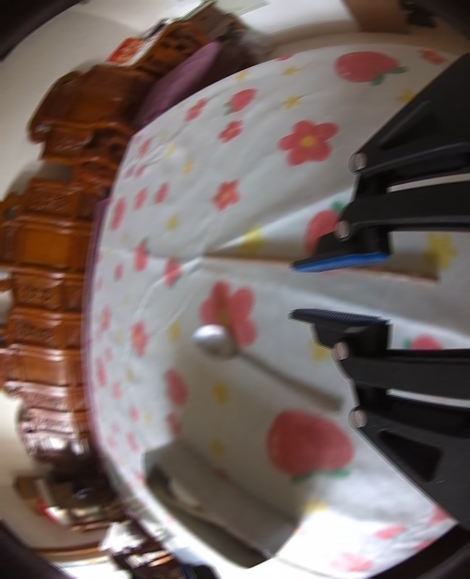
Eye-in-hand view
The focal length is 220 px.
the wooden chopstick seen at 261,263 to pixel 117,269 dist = 31.9 cm
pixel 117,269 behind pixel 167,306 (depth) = 11.4 cm
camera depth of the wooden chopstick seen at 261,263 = 18.4 cm
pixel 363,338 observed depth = 6.9 cm
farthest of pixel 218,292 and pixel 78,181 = Pixel 78,181
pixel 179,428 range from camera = 24.4 cm
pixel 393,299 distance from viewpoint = 12.1 cm
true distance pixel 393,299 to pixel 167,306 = 23.7 cm
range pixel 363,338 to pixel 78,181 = 106.4 cm
